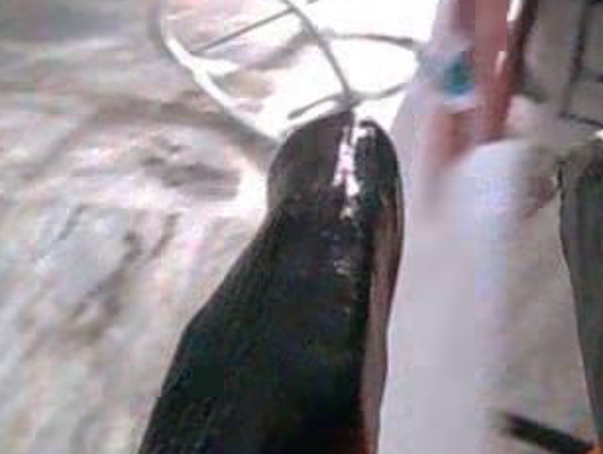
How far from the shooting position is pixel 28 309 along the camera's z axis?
3.675 feet

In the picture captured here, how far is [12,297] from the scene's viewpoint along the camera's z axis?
3.718 ft

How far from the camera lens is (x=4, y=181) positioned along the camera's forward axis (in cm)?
129.0

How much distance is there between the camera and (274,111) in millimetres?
1409

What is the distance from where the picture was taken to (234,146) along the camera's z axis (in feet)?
4.417

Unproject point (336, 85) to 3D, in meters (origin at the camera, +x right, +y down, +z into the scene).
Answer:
(0.066, -0.261, 1.459)

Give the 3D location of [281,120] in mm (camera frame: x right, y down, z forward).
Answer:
(-32, -185, 1391)

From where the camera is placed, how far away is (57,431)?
99.9cm

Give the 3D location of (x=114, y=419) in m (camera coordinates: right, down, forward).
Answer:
(-0.213, 0.221, 1.006)

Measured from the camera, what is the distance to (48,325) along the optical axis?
1.102m

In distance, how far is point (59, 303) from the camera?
1.124 m

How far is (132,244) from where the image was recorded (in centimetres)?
119.9
